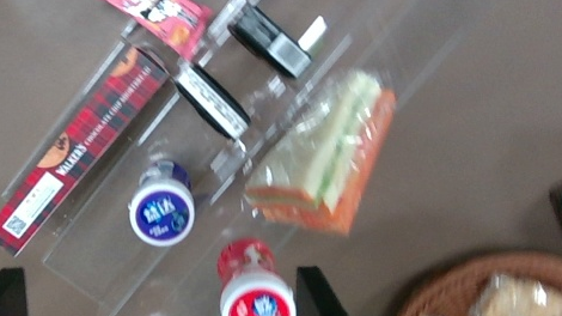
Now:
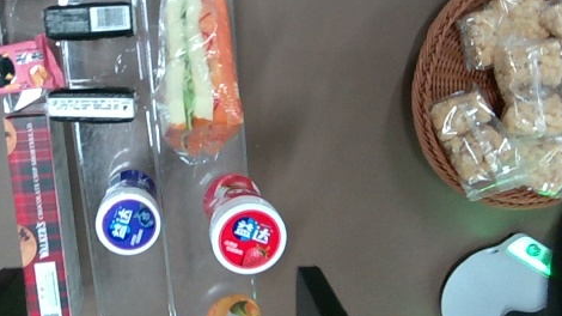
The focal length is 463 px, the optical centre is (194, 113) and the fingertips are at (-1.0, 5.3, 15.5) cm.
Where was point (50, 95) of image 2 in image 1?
[192, 66]
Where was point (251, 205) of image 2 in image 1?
[283, 292]
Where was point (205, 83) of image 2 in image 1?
[342, 178]
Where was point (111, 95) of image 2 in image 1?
[235, 108]
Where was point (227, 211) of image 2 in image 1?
[262, 280]
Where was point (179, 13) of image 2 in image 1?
[351, 104]
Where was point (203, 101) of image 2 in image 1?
[334, 192]
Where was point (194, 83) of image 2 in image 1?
[336, 171]
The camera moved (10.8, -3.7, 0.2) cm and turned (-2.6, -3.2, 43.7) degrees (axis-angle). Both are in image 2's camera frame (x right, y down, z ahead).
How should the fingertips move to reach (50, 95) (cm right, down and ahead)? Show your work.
Same point in image 1: (192, 66)
Lens distortion: small
Corrected for the turn = (192, 66) rotated by (2.6, 3.2, -43.7) degrees = (176, 52)
Shift in x = 176 - 50 = 126 px
Pixels from centre = 176 - 194 = -18 px
Depth = (focal length * move right - pixels from centre * move ahead) / shift = (463 * 10.8 - (-18) * 0.2) / 126 = (5000.4 - (-3.6)) / 126 = 5004 / 126 = 39.7 cm
Right of the camera = (x - centre x) * depth / focal length = (50 - 194) * 39.7 / 463 = -12.3 cm
Down from the camera = (y - centre y) * depth / focal length = (95 - 113) * 39.7 / 463 = -1.5 cm
Offset = (right, down, depth) - fingertips = (-12.3, -1.5, 39.7) - (-1.0, 5.3, 15.5) = (-11.3, -6.8, 24.2) cm
If I closed now, would that point be between the fingertips? no
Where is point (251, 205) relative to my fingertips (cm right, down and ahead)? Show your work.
Same point in image 1: (283, 292)
Lens distortion: small
Corrected for the turn = (283, 292) rotated by (2.6, 3.2, -43.7) degrees = (399, 153)
Shift in x = 399 - 251 = 148 px
Pixels from centre = 399 - 194 = 205 px
Depth = (focal length * move right - pixels from centre * move ahead) / shift = (463 * 10.8 - 205 * 0.2) / 148 = (5000.4 - 41) / 148 = 4959.4 / 148 = 33.5 cm
Right of the camera = (x - centre x) * depth / focal length = (251 - 194) * 33.5 / 463 = 4.1 cm
Down from the camera = (y - centre y) * depth / focal length = (205 - 113) * 33.5 / 463 = 6.7 cm
Offset = (right, down, depth) - fingertips = (4.1, 6.7, 33.5) - (-1.0, 5.3, 15.5) = (5.1, 1.4, 18.0) cm
If I closed now, would that point be between the fingertips? no
